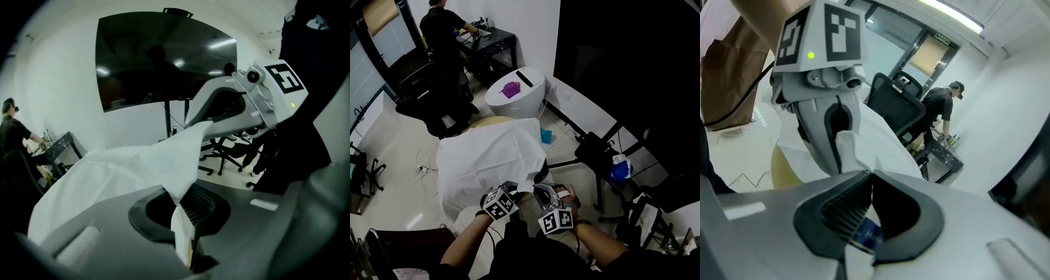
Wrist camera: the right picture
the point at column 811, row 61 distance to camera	7 centimetres
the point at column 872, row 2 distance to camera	198 centimetres
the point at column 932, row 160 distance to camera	188 centimetres
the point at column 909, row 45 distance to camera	224 centimetres
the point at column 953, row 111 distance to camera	198 centimetres
